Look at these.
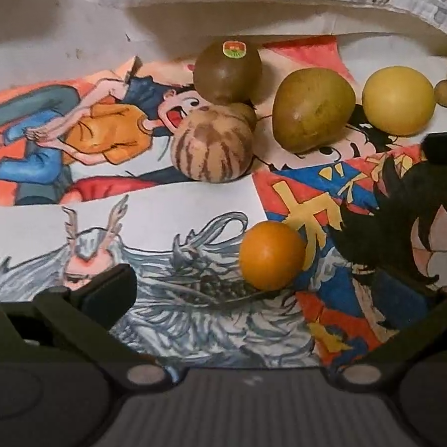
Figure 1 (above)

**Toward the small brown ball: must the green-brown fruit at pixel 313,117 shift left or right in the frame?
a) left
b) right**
b) right

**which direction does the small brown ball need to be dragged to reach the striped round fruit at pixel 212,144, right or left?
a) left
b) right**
a) left

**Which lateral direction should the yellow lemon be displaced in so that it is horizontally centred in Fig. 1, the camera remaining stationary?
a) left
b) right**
a) left

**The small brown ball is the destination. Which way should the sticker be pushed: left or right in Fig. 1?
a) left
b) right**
b) right

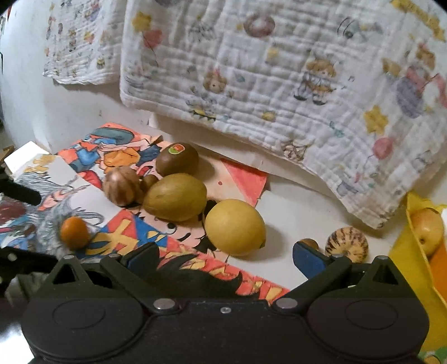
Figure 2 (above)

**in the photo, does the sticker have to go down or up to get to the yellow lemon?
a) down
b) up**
a) down

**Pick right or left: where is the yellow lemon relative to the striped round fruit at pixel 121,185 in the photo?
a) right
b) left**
a) right

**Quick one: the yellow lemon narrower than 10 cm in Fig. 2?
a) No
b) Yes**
b) Yes

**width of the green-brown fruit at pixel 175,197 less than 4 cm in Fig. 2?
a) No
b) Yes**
a) No

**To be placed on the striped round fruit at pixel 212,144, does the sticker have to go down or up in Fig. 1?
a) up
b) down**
b) down

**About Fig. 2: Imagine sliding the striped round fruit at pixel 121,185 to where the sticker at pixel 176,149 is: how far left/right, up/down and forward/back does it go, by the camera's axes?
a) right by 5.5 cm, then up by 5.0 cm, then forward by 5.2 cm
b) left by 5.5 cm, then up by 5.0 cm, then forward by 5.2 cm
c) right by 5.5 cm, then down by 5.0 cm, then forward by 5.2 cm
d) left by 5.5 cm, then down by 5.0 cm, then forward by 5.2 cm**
a) right by 5.5 cm, then up by 5.0 cm, then forward by 5.2 cm

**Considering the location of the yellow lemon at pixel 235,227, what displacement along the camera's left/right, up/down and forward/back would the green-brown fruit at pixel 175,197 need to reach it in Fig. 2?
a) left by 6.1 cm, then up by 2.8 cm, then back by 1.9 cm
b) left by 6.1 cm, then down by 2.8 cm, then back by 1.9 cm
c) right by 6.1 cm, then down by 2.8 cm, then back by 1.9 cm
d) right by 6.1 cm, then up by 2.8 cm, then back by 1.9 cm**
c) right by 6.1 cm, then down by 2.8 cm, then back by 1.9 cm

